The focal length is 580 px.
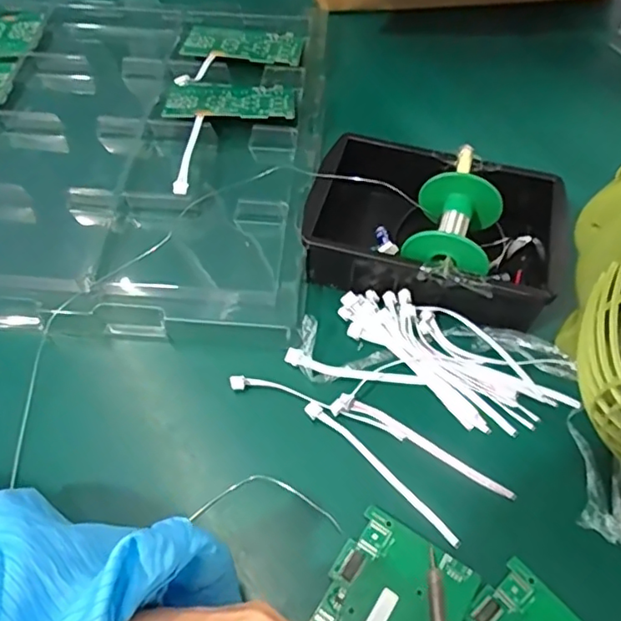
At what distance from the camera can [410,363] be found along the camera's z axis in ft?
1.46

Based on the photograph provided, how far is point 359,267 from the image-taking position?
483 mm

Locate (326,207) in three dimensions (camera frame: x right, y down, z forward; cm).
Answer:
(1.6, -10.2, 56.9)

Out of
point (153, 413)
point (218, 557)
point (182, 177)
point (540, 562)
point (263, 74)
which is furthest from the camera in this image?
point (263, 74)

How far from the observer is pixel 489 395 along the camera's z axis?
437 millimetres

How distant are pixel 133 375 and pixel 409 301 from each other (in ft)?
0.73

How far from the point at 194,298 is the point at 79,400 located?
12.9 centimetres

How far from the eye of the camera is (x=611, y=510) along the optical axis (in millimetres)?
392

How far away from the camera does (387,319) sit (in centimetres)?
46.1

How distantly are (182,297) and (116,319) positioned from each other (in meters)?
0.06

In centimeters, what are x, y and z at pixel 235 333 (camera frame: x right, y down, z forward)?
(-5.9, 1.8, 45.7)

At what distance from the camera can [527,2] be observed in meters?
0.73

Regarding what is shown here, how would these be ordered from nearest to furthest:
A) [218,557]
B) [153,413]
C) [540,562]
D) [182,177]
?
[218,557], [540,562], [153,413], [182,177]

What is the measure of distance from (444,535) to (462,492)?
0.115 ft

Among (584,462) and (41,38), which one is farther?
(41,38)

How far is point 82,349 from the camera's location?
18.03 inches

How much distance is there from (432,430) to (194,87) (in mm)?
434

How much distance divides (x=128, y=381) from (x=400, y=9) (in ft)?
1.86

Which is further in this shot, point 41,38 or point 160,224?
point 41,38

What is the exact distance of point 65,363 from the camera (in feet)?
1.48

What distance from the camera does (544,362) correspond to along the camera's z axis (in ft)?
1.49

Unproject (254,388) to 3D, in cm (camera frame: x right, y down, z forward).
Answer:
(-4.2, 6.0, 43.9)
